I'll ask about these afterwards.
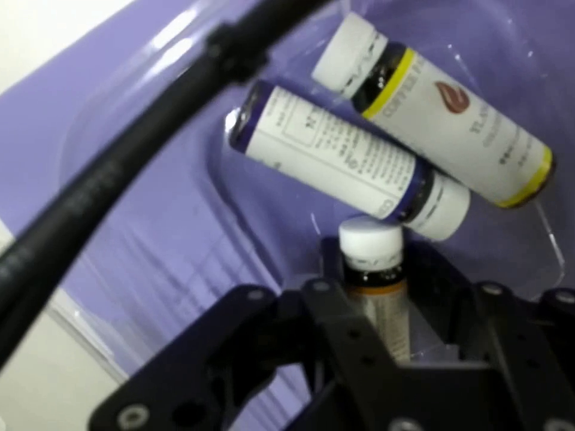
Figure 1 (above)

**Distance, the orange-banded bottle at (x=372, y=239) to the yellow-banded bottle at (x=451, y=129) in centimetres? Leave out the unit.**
4.2

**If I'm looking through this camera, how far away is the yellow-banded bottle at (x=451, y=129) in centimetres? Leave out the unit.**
13.2

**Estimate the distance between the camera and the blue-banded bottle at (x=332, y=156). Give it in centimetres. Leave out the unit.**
13.5

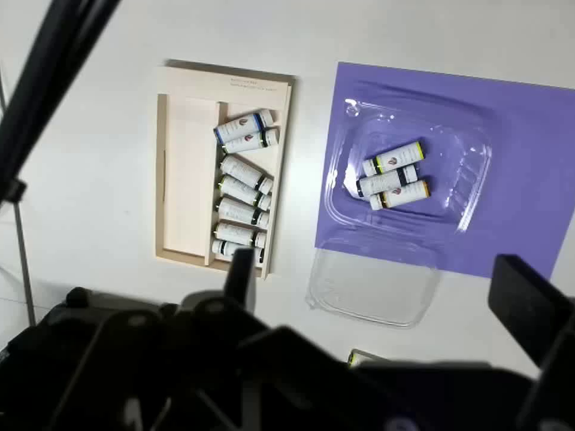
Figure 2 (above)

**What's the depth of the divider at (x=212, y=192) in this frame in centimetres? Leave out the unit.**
63.0

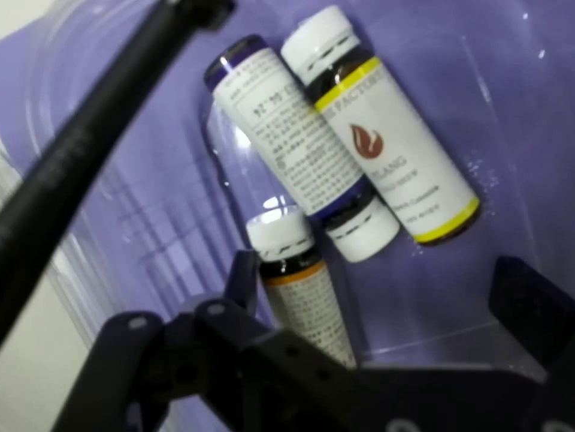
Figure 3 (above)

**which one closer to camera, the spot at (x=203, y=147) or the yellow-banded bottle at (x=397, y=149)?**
yellow-banded bottle at (x=397, y=149)

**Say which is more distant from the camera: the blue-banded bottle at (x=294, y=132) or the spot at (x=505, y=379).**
blue-banded bottle at (x=294, y=132)

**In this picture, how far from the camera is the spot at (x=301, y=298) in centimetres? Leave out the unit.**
15.1

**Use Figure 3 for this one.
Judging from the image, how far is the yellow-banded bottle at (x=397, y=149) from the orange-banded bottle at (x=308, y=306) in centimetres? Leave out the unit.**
6.1

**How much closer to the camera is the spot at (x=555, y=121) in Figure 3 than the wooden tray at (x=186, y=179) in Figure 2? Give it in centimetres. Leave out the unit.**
51.1

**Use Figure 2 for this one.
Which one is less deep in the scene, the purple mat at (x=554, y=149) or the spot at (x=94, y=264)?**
purple mat at (x=554, y=149)

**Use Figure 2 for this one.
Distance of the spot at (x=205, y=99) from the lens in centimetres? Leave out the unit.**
58.4

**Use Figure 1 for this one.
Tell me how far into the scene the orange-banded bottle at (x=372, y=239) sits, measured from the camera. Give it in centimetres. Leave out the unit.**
14.4

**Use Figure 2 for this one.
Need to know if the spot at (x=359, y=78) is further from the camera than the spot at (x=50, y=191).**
no

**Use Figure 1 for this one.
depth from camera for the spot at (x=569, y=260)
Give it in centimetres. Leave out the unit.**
16.7

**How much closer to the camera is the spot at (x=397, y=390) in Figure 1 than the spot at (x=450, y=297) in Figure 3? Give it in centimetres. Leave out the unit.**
8.7

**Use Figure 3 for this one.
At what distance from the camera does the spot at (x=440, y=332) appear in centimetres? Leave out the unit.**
16.9

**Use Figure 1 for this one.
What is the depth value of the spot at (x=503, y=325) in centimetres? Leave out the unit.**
10.0

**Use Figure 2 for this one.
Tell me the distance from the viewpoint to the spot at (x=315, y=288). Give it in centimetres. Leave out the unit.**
67.3

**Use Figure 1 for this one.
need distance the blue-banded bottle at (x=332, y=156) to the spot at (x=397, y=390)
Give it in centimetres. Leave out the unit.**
7.7

